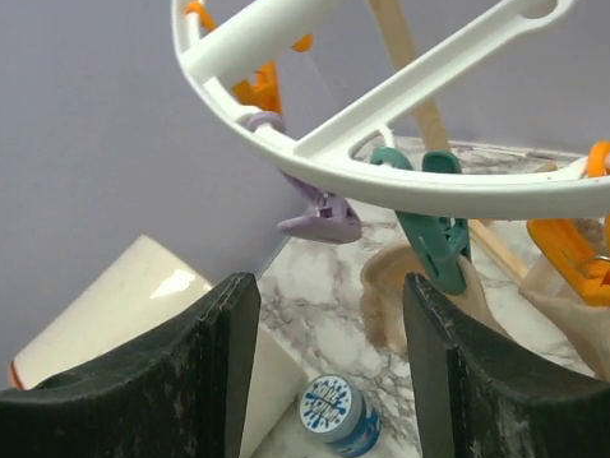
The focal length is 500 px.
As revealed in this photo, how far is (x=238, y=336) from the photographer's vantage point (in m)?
0.12

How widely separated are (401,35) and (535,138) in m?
0.32

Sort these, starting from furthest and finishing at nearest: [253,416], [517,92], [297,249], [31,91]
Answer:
[297,249] → [517,92] → [31,91] → [253,416]

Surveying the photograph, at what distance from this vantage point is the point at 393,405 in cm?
54.1

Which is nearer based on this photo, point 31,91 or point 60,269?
point 31,91

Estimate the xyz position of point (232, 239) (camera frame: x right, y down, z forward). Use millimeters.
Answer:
(-112, 16, 798)

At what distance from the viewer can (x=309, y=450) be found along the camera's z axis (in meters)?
0.56

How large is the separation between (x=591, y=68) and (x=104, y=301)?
564mm

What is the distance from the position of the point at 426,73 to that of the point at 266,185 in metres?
0.67

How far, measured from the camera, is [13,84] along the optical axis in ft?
1.84

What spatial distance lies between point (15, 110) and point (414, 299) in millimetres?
581

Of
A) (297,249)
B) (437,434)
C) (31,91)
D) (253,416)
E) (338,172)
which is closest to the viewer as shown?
(437,434)

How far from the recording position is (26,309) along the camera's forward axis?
617 millimetres

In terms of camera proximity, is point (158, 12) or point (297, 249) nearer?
point (158, 12)

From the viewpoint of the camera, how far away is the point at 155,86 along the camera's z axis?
66.5cm

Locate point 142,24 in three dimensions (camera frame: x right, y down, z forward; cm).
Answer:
(-20.3, -25.6, 63.9)

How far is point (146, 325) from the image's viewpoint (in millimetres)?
447

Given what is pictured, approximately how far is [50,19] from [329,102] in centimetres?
44.9

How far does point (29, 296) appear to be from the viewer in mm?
616

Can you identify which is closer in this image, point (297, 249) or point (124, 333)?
point (124, 333)

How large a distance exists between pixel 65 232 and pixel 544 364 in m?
0.64

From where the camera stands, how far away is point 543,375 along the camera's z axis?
0.07 meters

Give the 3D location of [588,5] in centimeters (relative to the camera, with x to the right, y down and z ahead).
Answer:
(28.5, -22.5, 47.3)
